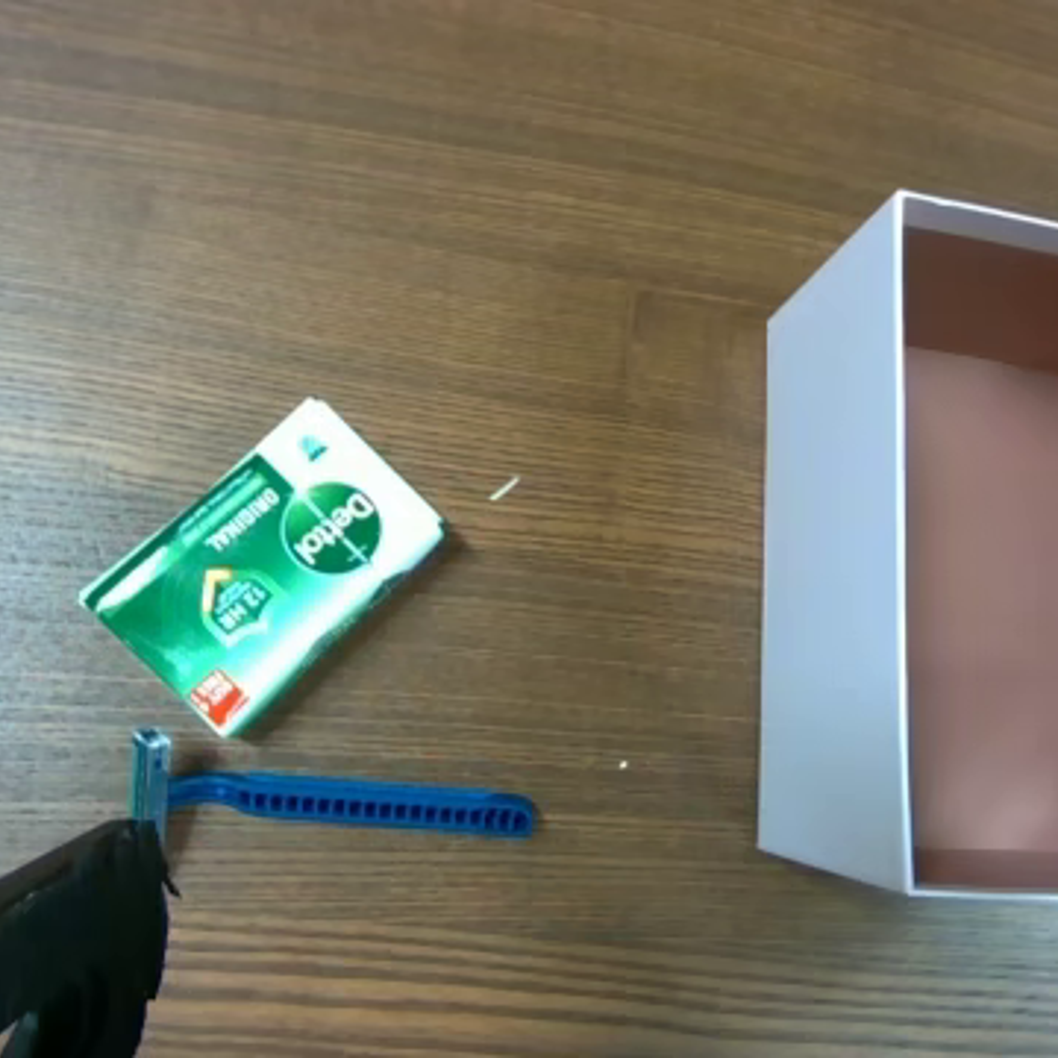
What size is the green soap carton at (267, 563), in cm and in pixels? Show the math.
Actual span ≈ 8.4 cm
Endpoints: (154, 670), (378, 458)
Span in pixels = sqrt((378 - 154)^2 + (670 - 458)^2) = 308 px
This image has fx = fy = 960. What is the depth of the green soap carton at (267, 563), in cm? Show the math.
Depth = focal length * actual span / span in pixels = 960 * 8.4 / 308 = 26.2 cm
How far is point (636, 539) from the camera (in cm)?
32.6
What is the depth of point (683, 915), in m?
0.30
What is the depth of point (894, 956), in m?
0.32
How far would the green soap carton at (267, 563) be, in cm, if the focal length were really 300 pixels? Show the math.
Depth = focal length * actual span / span in pixels = 300 * 8.4 / 308 = 8.2 cm
